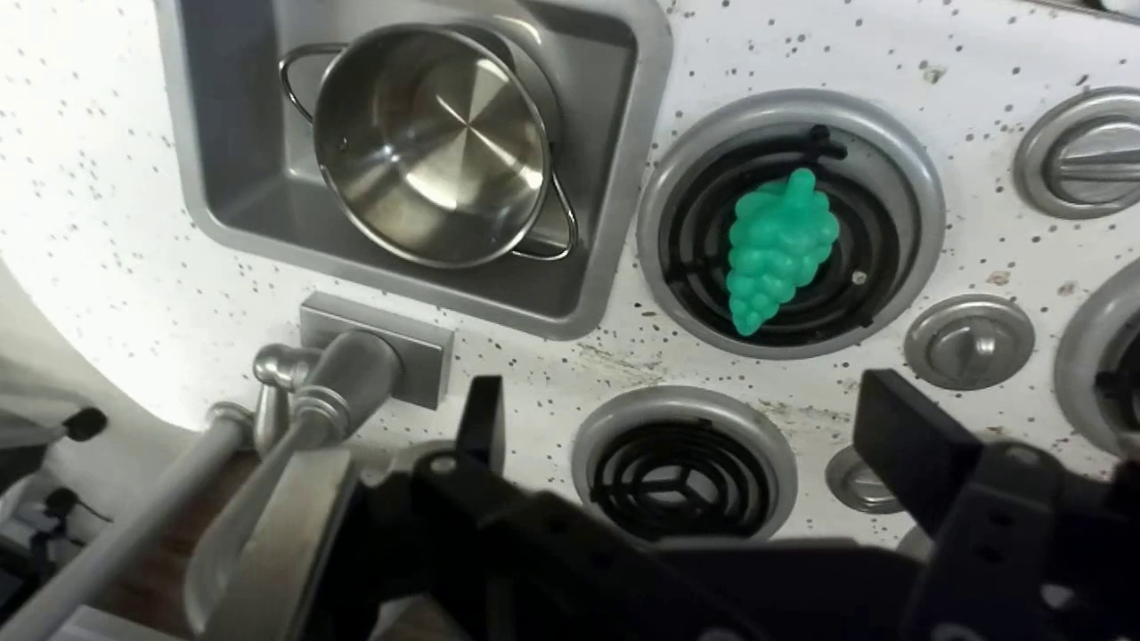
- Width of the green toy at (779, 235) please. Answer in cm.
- That'd be about 5.7 cm.
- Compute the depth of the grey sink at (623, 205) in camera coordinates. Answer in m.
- Looks like 0.324 m.
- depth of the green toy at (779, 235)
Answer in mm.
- It's 261 mm away.
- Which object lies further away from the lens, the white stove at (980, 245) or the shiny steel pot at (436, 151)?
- the shiny steel pot
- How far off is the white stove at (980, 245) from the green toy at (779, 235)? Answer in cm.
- Straight line: 10.5 cm.
